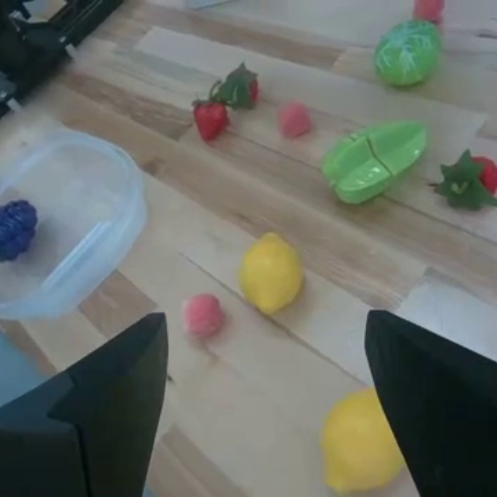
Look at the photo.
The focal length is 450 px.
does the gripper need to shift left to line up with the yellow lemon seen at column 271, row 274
no
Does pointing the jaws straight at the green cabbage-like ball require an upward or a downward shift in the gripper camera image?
up
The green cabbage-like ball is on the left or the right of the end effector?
right
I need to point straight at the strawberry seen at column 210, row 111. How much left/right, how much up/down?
left: 0.025 m, up: 0.031 m
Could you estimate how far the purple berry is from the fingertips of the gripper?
0.358 m
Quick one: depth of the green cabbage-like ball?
0.342 m
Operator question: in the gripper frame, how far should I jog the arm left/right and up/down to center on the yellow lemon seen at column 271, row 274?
right: 0.018 m, down: 0.059 m
